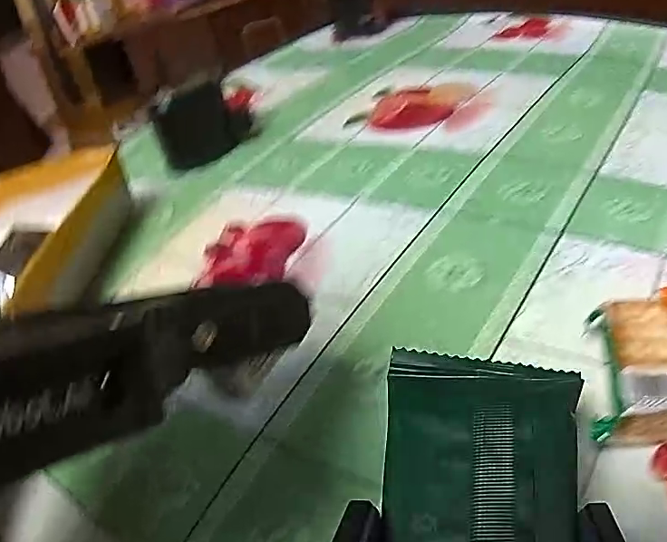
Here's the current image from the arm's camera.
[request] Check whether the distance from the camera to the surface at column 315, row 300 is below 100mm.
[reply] no
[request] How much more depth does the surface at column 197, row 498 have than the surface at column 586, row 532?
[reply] about 77mm
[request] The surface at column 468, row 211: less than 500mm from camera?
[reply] yes
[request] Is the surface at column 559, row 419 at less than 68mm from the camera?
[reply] no
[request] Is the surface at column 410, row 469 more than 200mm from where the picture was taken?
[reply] no
